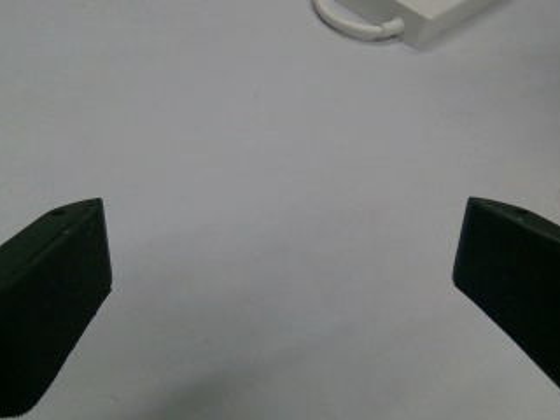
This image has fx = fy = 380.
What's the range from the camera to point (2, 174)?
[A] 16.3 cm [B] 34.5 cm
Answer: A
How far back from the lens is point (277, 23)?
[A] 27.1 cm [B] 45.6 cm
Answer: A
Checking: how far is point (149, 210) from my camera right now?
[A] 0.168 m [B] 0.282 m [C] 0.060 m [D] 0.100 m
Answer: A
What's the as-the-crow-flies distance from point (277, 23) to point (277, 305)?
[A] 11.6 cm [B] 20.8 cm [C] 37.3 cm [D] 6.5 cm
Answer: B
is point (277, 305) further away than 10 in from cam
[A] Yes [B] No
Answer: B
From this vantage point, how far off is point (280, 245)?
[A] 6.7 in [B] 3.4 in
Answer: A
